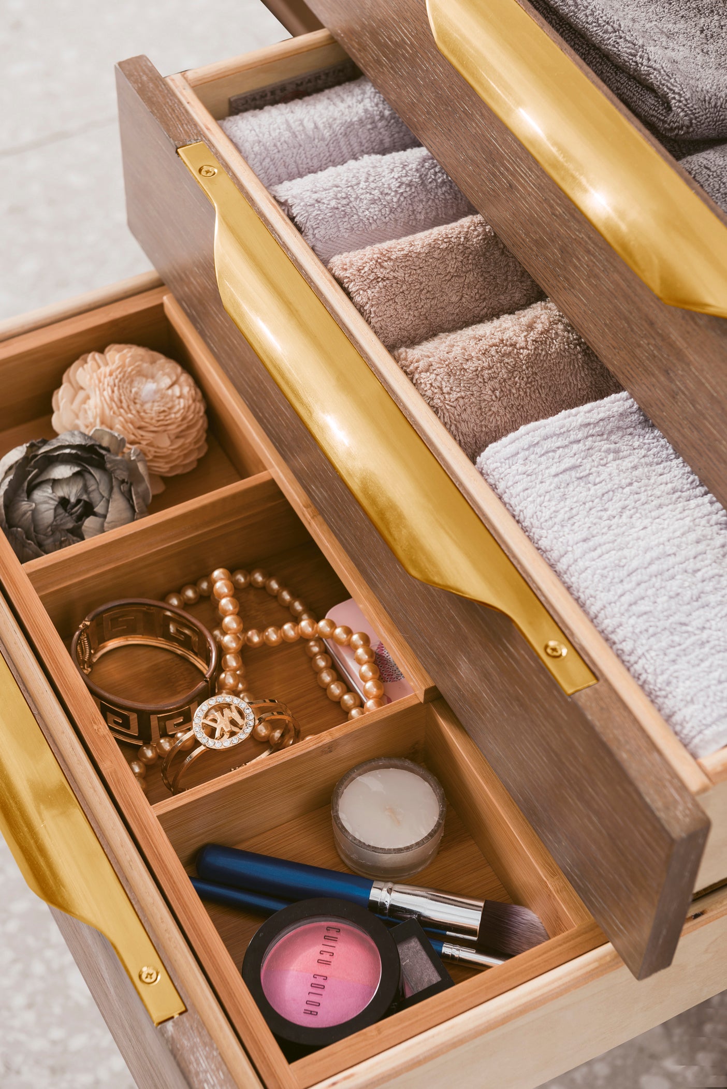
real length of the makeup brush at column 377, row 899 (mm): 155
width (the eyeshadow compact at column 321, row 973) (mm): 66
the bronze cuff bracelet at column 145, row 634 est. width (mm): 64
